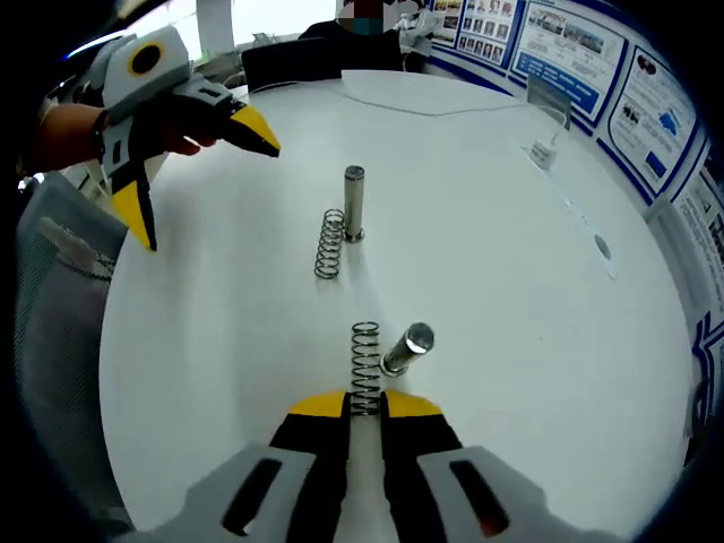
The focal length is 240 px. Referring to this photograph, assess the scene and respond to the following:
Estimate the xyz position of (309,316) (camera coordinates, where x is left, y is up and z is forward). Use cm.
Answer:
(3.4, -2.2, 14.0)

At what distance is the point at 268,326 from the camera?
13.4 centimetres

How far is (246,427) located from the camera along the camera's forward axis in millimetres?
103

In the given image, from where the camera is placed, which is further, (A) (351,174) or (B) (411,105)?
(B) (411,105)

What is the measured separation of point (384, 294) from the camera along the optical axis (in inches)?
5.90

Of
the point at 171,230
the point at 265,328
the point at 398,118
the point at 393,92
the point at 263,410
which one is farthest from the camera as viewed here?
the point at 393,92

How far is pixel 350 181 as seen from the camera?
0.124 m

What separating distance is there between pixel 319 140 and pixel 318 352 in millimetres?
233

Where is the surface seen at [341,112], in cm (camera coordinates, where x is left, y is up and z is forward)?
(3.7, 24.7, 29.0)

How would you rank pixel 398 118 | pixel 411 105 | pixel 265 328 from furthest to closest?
pixel 411 105 → pixel 398 118 → pixel 265 328

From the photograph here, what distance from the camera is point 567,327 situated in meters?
0.143

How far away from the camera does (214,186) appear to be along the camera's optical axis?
0.648 ft

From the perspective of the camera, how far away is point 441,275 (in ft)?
0.523

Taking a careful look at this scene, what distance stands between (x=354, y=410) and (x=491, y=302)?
0.115 m

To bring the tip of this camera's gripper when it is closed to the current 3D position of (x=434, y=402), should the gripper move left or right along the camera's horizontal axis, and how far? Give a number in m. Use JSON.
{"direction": "right", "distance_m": 0.035}

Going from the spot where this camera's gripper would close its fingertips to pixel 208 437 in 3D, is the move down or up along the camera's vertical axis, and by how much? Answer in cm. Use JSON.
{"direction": "down", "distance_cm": 3.3}

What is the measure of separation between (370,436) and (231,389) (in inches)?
3.30

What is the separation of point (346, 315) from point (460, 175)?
7.50 inches

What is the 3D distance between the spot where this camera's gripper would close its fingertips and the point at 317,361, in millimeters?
35

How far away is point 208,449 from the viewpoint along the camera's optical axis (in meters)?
0.091

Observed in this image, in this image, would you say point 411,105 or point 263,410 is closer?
point 263,410

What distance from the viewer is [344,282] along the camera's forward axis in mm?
152

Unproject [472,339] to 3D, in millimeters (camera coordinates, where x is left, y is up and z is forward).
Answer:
(-67, -39, 138)

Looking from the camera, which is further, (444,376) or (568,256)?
(568,256)

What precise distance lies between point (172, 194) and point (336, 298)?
0.777ft

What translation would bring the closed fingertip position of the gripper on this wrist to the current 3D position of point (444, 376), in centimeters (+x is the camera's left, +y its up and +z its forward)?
(-4.1, 0.5, 0.1)

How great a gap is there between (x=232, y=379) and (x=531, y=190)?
1.147ft
